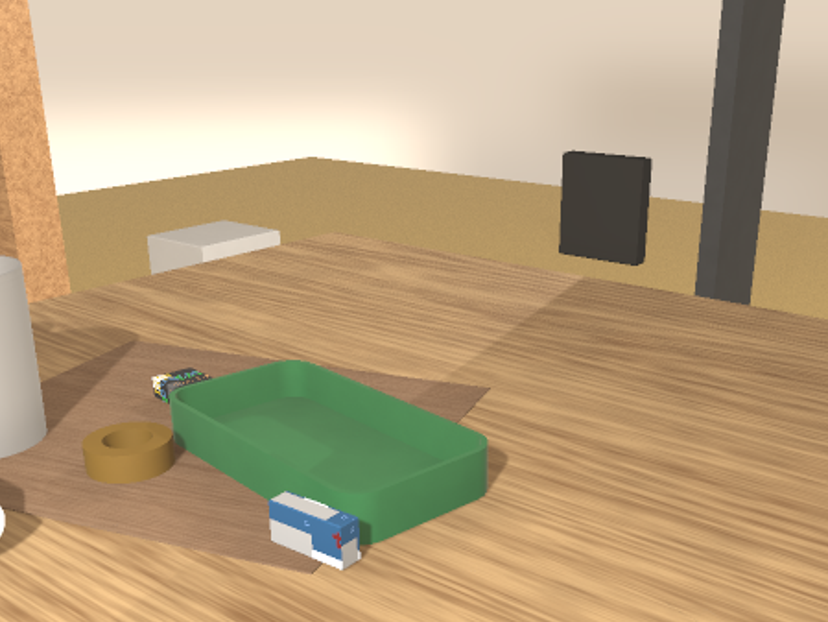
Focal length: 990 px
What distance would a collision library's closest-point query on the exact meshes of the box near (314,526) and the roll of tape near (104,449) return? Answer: 12.0cm.
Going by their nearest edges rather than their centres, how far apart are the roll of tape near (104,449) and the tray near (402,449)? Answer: 1.0cm.
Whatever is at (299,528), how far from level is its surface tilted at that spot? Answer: 90 degrees.
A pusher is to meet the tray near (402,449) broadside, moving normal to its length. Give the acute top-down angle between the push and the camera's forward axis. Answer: 49 degrees.
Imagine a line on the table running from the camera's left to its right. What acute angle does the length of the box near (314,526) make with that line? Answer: 38 degrees.
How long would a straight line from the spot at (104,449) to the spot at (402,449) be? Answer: 19.1cm.
